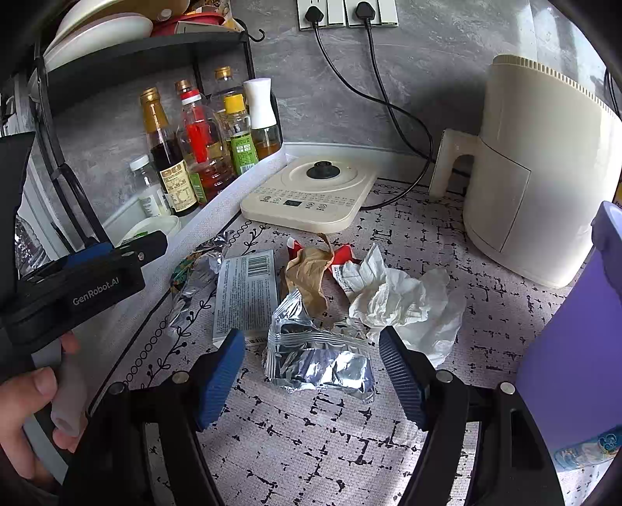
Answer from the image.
Measured from the camera, the grey barcode box at (244, 296) is twenty-two centimetres away.
The camera depth at the surface at (209, 141) is thirty-two centimetres.
The camera's distance to the silver foil bag at (318, 358) comes out to fifteen centimetres.
The surface at (209, 145) is at a depth of thirty-three centimetres.
The red wrapper at (342, 253) has a depth from the camera of twenty-four centimetres.
